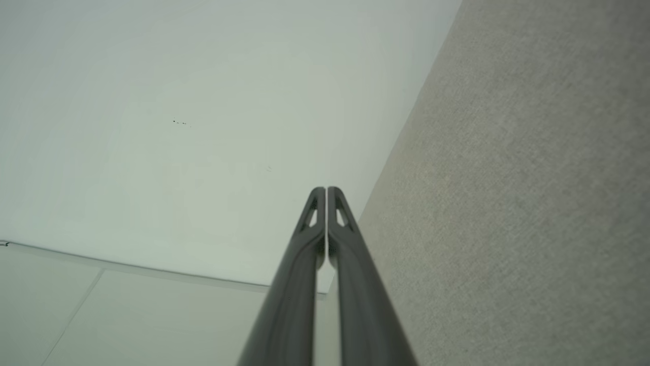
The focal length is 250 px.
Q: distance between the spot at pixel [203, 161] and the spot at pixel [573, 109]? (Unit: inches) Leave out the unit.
30.3
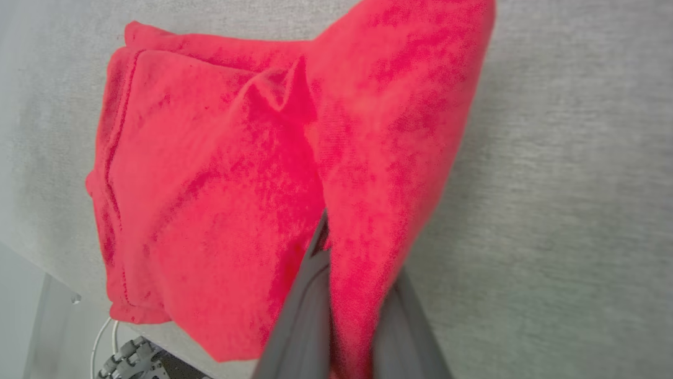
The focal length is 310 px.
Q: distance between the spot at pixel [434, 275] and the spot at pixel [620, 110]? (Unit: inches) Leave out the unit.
3.5
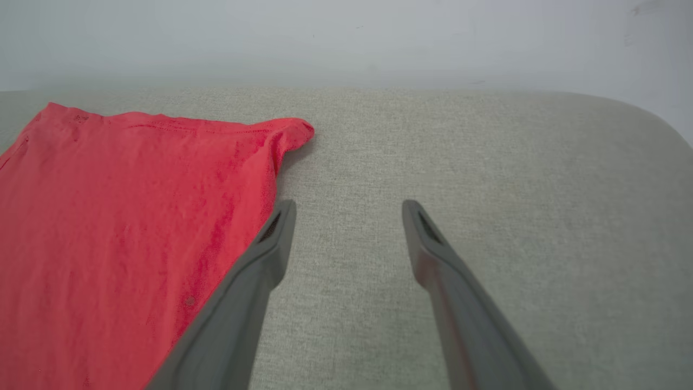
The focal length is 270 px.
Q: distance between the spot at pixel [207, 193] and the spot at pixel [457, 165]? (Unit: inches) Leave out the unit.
8.2
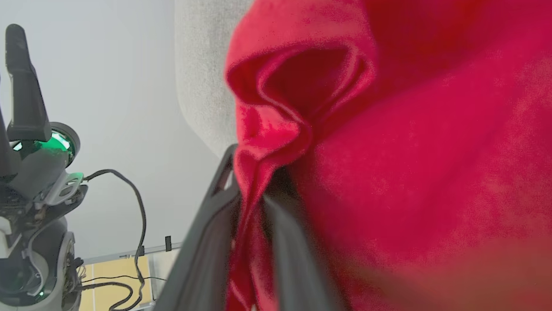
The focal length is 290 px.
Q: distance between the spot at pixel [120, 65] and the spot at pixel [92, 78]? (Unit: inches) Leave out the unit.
2.9
